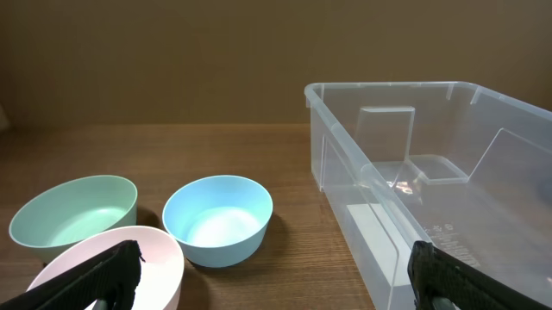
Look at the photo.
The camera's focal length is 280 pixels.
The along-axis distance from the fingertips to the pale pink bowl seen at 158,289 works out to 11.0 cm.
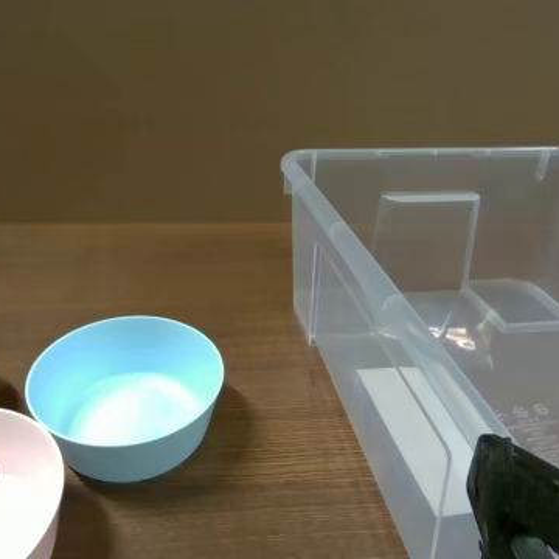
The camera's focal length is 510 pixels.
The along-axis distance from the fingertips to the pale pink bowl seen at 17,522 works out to 11.0 cm.
